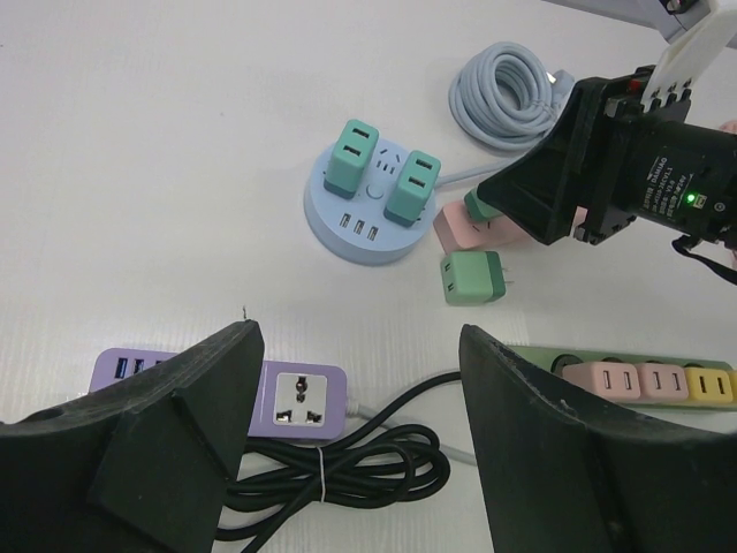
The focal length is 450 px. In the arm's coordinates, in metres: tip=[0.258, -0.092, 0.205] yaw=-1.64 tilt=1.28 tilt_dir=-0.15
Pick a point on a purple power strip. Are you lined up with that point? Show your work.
Purple power strip: at (301, 398)
Where the gripper would land, going straight down: (298, 392)
Offset right in the picture ≈ 0.001 m
Offset up in the picture ≈ -0.004 m
Picture right, in the arm's axes = (cos(yaw), sin(yaw)) = (cos(-1.64), sin(-1.64)) = (-0.069, -0.998)
Picture up, in the arm's axes = (-sin(yaw), cos(yaw)) = (0.998, -0.069)
Move = offset right × picture right + offset up × picture up = 0.001 × (-0.069, -0.998) + (-0.004) × (0.998, -0.069) = (-0.004, -0.001) m
New position = tip + move = (0.258, -0.092) + (-0.004, -0.001) = (0.254, -0.093) m
Length of the move = √((-0.004)² + (-0.001)²) = 0.004 m
Lined up (within 0.02 m)? 0.004 < 0.02, so yes
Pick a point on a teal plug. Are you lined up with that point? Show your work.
Teal plug: at (351, 154)
Where the gripper would land, going straight down: (298, 392)
Offset right in the picture ≈ 0.020 m
Offset up in the picture ≈ 0.160 m
Picture right, in the arm's axes = (cos(yaw), sin(yaw)) = (cos(-1.64), sin(-1.64)) = (-0.069, -0.998)
Picture up, in the arm's axes = (-sin(yaw), cos(yaw)) = (0.998, -0.069)
Move = offset right × picture right + offset up × picture up = 0.020 × (-0.069, -0.998) + 0.160 × (0.998, -0.069) = (0.158, -0.031) m
New position = tip + move = (0.258, -0.092) + (0.158, -0.031) = (0.416, -0.123) m
Length of the move = √(0.158² + (-0.031)²) = 0.161 m
Lined up (within 0.02 m)? 0.161 ≥ 0.02, so no
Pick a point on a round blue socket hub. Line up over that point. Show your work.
Round blue socket hub: at (351, 227)
Where the gripper would land, going straight down: (298, 392)
Offset right in the picture ≈ 0.031 m
Offset up in the picture ≈ 0.127 m
Picture right, in the arm's axes = (cos(yaw), sin(yaw)) = (cos(-1.64), sin(-1.64)) = (-0.069, -0.998)
Picture up, in the arm's axes = (-sin(yaw), cos(yaw)) = (0.998, -0.069)
Move = offset right × picture right + offset up × picture up = 0.031 × (-0.069, -0.998) + 0.127 × (0.998, -0.069) = (0.125, -0.040) m
New position = tip + move = (0.258, -0.092) + (0.125, -0.040) = (0.383, -0.132) m
Length of the move = √(0.125² + (-0.040)²) = 0.131 m
Lined up already (within 0.02 m)? 0.131 ≥ 0.02, so no
